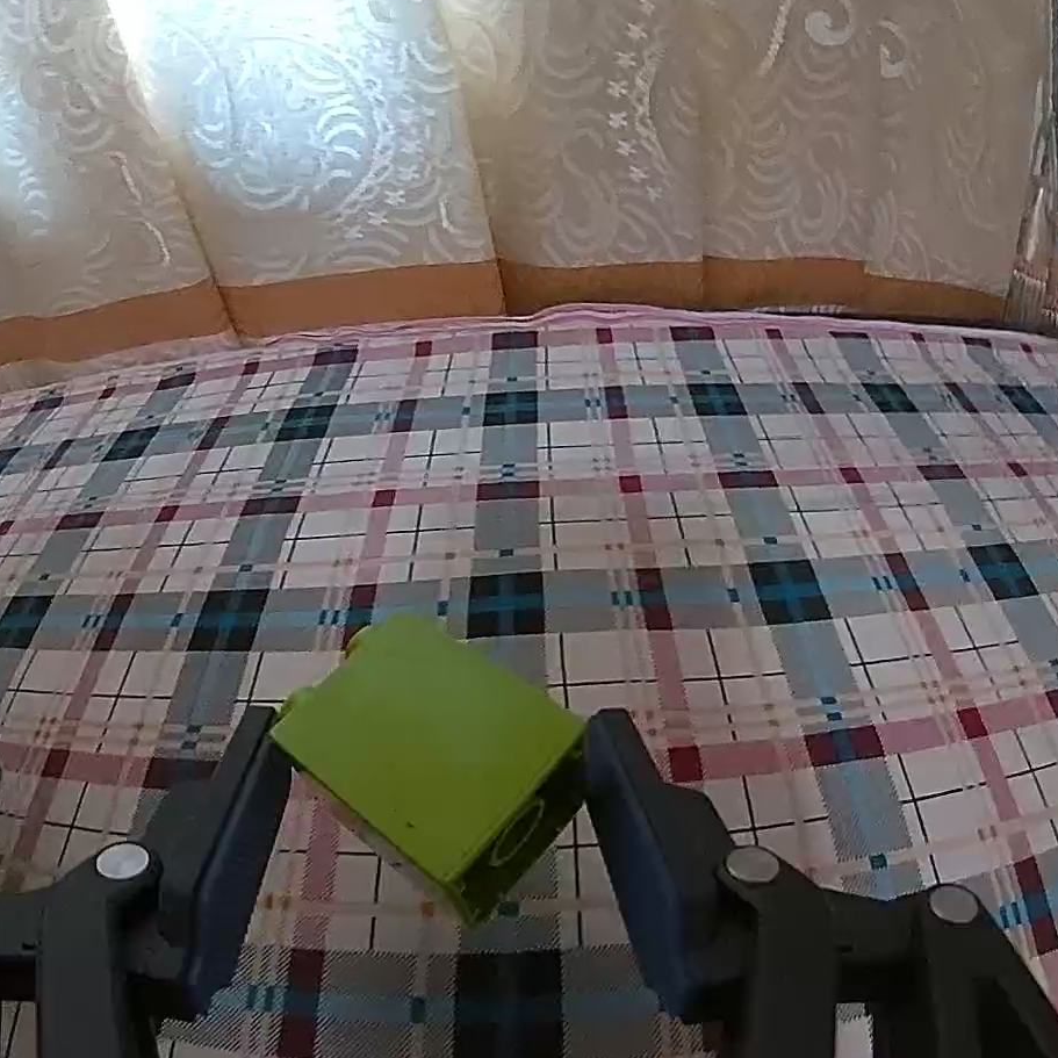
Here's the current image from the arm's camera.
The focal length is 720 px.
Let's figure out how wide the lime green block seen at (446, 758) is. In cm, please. 4.3 cm
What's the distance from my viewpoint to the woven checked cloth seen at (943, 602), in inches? 6.9 in
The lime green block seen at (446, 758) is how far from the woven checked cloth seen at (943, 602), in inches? 6.7 in
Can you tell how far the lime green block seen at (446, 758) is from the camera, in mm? 98 mm
